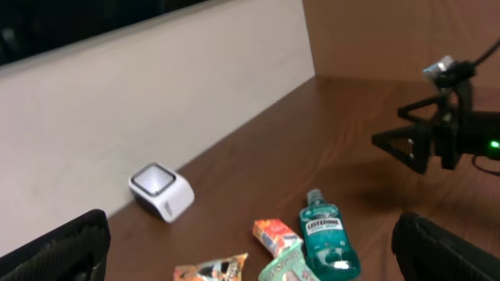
1. Q: lateral offset of the teal mouthwash bottle at <331, 254> from the end effector's fingertips. Report lengths in centimetres. Roughly is fine.
That's 12 cm to the right.
2. Gripper needs to go left or right to reach the orange snack pack at <278, 237>?
right
3. How far ahead of your fingertips is the teal mouthwash bottle at <331, 254>, counting only the way the gripper faces in centimetres? Roughly is fine.
Roughly 23 cm ahead of the tips.
4. find the forward offset of the orange snack pack at <278, 237> from the fingertips along the gripper's pointing direction
Report lengths in centimetres. Roughly is fine.
28 cm more.
